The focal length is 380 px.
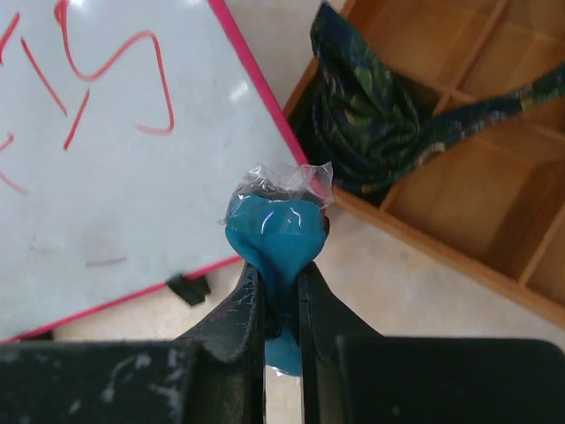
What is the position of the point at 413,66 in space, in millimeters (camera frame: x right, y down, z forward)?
(95, -105, 272)

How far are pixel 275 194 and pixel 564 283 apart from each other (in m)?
0.203

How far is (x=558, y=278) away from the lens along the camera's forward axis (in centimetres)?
22.4

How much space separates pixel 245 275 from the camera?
126mm

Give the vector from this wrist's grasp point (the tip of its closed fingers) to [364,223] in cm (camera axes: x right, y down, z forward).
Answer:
(5.5, -1.3, 12.0)

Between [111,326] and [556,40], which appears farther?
[111,326]

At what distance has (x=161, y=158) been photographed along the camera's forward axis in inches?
8.05

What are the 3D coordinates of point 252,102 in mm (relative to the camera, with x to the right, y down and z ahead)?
(-14, -53, 185)

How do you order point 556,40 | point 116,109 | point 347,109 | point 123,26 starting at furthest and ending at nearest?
point 556,40, point 347,109, point 116,109, point 123,26

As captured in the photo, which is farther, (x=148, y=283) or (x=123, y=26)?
(x=148, y=283)

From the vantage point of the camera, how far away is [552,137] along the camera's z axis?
201mm

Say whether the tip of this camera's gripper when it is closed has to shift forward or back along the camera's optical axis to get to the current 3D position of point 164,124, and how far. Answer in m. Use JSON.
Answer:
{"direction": "forward", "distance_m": 0.043}

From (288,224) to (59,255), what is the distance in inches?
7.92

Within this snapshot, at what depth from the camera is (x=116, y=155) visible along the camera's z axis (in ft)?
0.666

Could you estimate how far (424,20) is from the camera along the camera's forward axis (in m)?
0.275

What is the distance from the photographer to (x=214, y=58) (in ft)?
0.560

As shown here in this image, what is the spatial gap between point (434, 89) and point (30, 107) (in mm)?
214

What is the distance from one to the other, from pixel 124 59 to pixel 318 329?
0.149 m

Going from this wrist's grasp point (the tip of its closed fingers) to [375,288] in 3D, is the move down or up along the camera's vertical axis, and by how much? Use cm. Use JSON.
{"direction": "down", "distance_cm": 3.1}

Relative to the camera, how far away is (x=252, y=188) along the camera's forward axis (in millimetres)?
139

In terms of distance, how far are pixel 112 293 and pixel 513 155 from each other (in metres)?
0.294

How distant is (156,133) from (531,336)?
0.249m

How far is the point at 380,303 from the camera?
258 millimetres

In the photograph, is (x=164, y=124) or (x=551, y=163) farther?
(x=551, y=163)

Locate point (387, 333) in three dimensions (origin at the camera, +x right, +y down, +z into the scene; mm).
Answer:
(71, 82, 254)

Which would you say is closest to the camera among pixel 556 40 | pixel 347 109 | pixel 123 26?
pixel 123 26

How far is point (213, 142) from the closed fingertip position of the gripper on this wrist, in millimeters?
85
